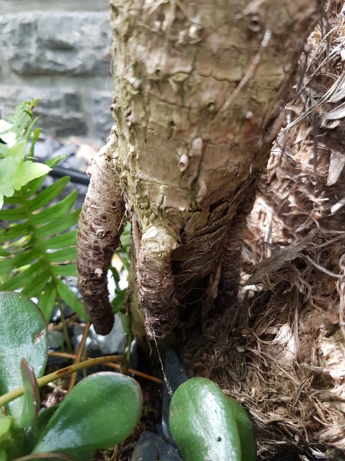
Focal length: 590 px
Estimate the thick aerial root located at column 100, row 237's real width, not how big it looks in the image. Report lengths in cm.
About 2.1 centimetres.
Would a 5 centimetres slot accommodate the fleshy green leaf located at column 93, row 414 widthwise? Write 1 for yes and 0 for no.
1
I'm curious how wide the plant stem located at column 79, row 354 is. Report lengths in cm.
My estimate is 0.3 centimetres.
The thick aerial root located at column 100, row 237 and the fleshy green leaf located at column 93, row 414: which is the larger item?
The thick aerial root, I'd say.
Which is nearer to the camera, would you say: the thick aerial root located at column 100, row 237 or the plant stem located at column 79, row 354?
The thick aerial root, I think.
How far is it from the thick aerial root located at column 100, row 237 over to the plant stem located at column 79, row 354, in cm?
Around 10.3 centimetres, point to point.
